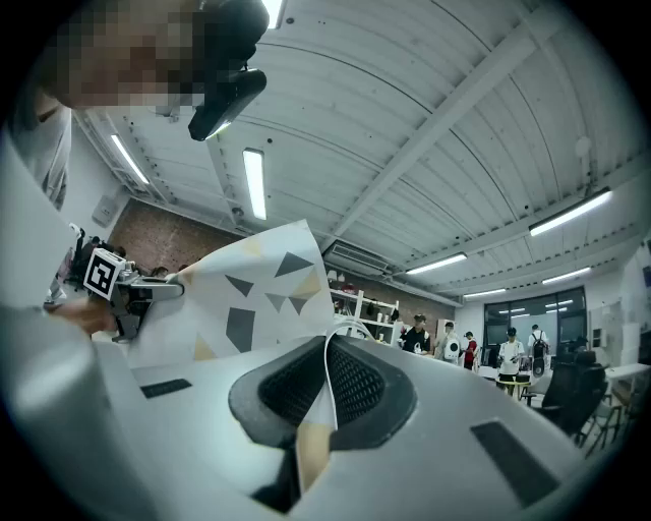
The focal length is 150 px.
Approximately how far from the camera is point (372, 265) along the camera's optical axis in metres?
3.319

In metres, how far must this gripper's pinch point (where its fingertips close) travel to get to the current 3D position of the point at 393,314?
3.602

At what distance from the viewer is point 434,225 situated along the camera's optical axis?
2.096 meters

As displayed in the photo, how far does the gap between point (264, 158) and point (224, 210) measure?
2032 millimetres

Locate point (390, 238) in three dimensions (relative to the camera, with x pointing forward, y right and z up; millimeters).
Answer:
(2772, 1178, 448)

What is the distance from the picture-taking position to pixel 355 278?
12.819ft

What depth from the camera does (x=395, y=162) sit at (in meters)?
1.291

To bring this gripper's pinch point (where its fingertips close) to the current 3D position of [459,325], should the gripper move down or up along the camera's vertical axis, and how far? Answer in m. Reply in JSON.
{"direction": "down", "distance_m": 2.148}

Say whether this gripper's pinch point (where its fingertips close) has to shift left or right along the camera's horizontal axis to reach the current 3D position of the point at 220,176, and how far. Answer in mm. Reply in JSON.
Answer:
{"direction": "left", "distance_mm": 1601}

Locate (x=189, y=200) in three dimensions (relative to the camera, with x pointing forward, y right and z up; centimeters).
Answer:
(287.9, -328.7, 148.0)

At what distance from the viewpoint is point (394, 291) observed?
4192 millimetres

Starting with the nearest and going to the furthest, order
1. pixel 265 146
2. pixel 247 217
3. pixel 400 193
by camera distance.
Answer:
pixel 265 146
pixel 400 193
pixel 247 217

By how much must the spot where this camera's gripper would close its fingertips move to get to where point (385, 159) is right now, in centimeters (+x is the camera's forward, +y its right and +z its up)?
(129.2, 61.3, 113.3)

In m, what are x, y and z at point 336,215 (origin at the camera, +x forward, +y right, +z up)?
(2.501, 0.153, 0.781)

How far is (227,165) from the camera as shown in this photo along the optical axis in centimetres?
183.6

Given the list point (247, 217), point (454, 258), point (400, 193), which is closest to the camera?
point (400, 193)

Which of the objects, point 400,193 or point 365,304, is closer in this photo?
point 400,193

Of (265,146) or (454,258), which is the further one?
(454,258)

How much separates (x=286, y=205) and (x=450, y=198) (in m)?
2.429

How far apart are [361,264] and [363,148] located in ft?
7.854

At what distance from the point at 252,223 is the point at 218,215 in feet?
2.934

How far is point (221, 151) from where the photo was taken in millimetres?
1598

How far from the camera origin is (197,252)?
9.569ft

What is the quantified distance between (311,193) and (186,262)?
10.238 ft

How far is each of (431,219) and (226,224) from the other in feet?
13.358

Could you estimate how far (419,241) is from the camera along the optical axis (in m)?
2.598

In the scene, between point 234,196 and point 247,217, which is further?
point 247,217
